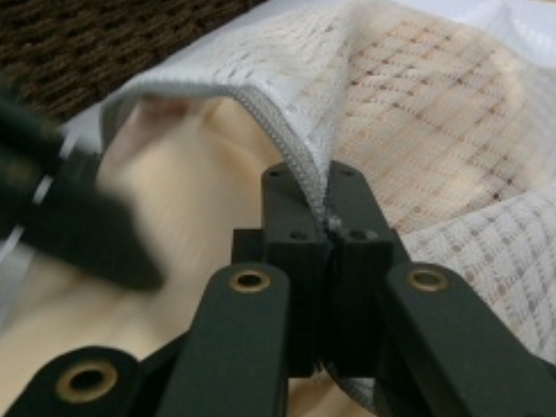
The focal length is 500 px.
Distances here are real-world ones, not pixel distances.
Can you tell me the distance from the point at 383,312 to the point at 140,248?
0.078 m

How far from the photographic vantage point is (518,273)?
0.532 ft

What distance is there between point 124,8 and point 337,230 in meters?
0.270

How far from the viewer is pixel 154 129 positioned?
5.85 inches

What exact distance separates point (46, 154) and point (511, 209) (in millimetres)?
151

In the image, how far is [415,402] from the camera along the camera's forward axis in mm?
70

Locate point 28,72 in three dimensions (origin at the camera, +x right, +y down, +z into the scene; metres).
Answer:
(-0.134, -0.073, 0.264)

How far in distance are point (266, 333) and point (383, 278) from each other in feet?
0.087

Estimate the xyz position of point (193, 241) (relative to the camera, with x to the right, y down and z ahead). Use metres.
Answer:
(-0.022, 0.009, 0.133)

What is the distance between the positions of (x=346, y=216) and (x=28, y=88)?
24.1 cm

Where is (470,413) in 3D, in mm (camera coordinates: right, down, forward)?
(19, 21, 51)

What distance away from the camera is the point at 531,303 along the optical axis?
159 mm

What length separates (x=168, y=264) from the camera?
12.7cm

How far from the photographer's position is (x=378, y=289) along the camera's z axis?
7.6 cm

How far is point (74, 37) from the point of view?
279mm

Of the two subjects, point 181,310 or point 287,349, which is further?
point 181,310

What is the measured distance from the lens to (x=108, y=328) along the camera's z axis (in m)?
0.116

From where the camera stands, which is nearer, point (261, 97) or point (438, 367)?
point (438, 367)

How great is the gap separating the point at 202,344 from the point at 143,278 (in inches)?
2.63

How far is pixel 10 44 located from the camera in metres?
0.251

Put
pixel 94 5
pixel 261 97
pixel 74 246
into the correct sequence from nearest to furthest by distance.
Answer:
pixel 261 97
pixel 74 246
pixel 94 5

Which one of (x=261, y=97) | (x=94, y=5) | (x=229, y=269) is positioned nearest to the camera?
(x=229, y=269)

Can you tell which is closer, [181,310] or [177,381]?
[177,381]
